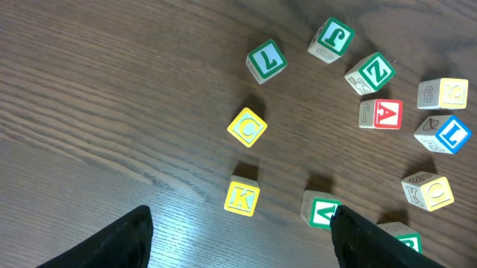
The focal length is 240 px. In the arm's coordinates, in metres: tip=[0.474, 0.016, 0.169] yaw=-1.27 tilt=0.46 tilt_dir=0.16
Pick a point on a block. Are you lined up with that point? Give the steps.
Block: pixel (443, 133)
Spot straight below the gripper: (228, 164)
Error right in the image ≈ 0.220 m
Error up in the image ≈ 0.035 m
Image right, in the arm's axes = (cos(yaw), sin(yaw)) = (cos(-1.27), sin(-1.27)) = (0.296, -0.955)
Image up, in the arm's axes = (-sin(yaw), cos(yaw)) = (0.955, 0.296)
Move = error right × image right + error up × image up = 0.220 × (0.296, -0.955) + 0.035 × (0.955, 0.296) = (0.099, -0.200) m
Goal = tip + move = (0.474, 0.016) + (0.099, -0.200) = (0.573, -0.184) m
Length of the move = √(0.099² + (-0.200)²) = 0.223 m
Lined up (within 0.02 m)? 0.223 ≥ 0.02, so no
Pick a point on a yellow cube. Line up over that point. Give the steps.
Yellow cube: pixel (247, 126)
Spot straight below the gripper: (228, 164)
Error right in the image ≈ 0.018 m
Error up in the image ≈ 0.041 m
Image right, in the arm's axes = (cos(yaw), sin(yaw)) = (cos(-1.27), sin(-1.27)) = (0.296, -0.955)
Image up, in the arm's axes = (-sin(yaw), cos(yaw)) = (0.955, 0.296)
Move = error right × image right + error up × image up = 0.018 × (0.296, -0.955) + 0.041 × (0.955, 0.296) = (0.044, -0.005) m
Goal = tip + move = (0.474, 0.016) + (0.044, -0.005) = (0.518, 0.011) m
Length of the move = √(0.044² + (-0.005)²) = 0.044 m
Lined up to begin with (within 0.02 m)? 0.044 ≥ 0.02, so no
